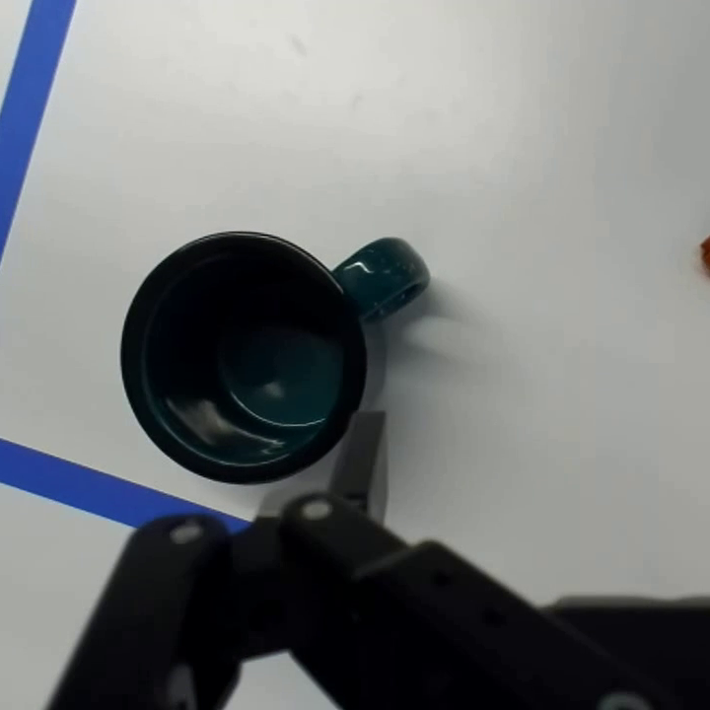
<question>Should the dark teal mug be moved right or left so that it lands in the horizontal middle of the photo?</question>
<answer>right</answer>
<question>Hey, can you tell me if the dark teal mug is wider than 5 centimetres?</question>
<answer>yep</answer>
